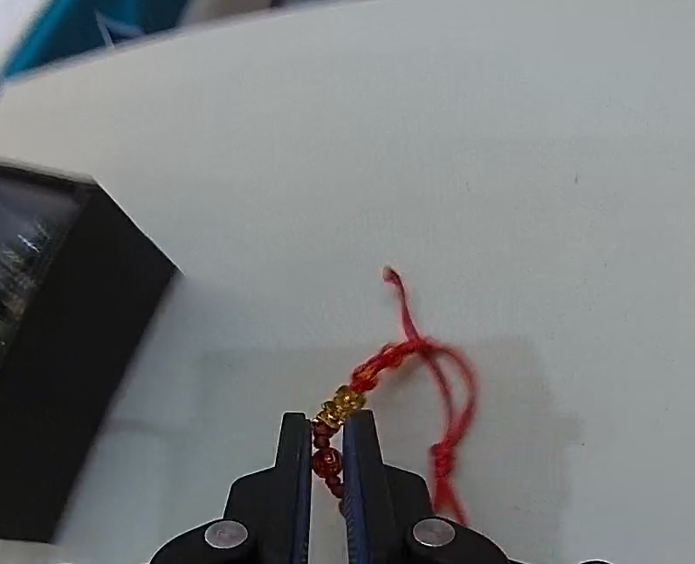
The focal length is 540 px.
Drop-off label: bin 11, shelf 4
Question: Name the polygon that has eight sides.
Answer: An octagon

Question: From the camera's point of view, which is nearer: pixel (582, 8) or pixel (637, 254)?
Answer: Pixel (637, 254) is nearer.

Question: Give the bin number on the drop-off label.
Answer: The drop-off label says bin 11.

Question: Pixel (45, 155) is how far from the camera?
Answer: Pixel (45, 155) sits about 0.255m away.

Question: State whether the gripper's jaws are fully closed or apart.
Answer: Slightly apart

Question: How far is the box at pixel (71, 354) from where the picture was taken?
Answer: 0.160m, roughly.

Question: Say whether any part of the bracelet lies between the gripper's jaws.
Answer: Yes, the beaded part of it lies between the jaws.

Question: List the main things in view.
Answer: Red cord bracelet with beads, black box-like object, white surface, gripper jaws

